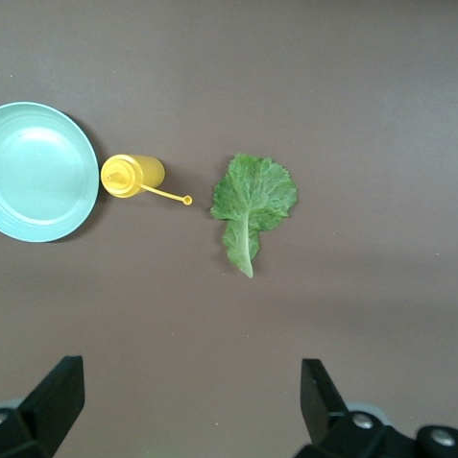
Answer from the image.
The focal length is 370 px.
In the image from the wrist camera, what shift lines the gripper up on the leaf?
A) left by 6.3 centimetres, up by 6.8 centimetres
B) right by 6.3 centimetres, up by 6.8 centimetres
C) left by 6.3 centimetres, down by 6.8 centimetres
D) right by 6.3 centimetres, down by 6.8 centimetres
B

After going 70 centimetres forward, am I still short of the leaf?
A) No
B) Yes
A

